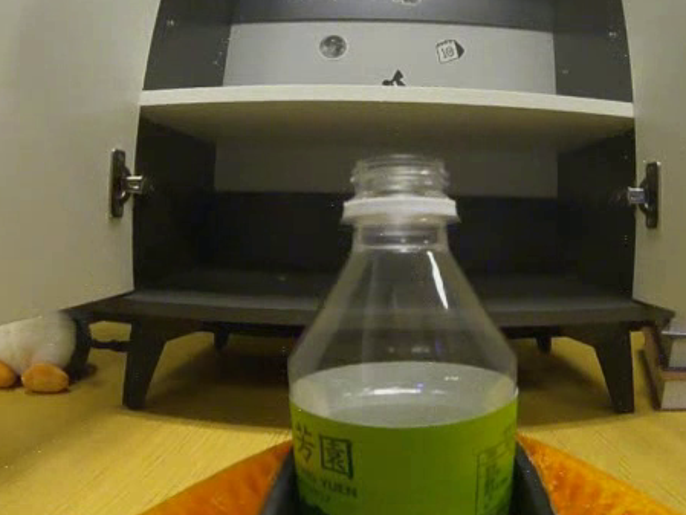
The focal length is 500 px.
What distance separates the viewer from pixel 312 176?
60.8cm

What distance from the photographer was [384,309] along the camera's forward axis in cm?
10.9

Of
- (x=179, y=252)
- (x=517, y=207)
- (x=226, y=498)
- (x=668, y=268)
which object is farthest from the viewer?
(x=517, y=207)

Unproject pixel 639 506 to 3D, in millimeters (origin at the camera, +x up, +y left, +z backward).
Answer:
(-67, -65, -83)

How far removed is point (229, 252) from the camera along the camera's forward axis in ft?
2.075

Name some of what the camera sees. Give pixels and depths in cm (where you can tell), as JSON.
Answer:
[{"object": "clear uncapped bottle", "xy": [402, 468]}, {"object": "small plush toy", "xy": [22, 349], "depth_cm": 41.9}, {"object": "grey cabinet", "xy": [393, 109], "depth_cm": 39.0}]

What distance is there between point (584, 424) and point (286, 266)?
40.7 centimetres

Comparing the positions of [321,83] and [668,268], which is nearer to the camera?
[668,268]

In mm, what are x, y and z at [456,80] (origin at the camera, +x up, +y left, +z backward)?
(272, -148, -607)

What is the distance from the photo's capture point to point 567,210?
54.2cm

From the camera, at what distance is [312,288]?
486mm

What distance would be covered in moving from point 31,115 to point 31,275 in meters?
0.107

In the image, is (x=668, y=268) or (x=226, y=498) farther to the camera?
(x=668, y=268)

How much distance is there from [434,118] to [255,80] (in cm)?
32.4

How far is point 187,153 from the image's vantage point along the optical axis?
0.508 m

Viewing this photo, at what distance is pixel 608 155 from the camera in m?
0.423

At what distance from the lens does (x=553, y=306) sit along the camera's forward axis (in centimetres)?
37.1

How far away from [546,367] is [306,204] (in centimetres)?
38.2
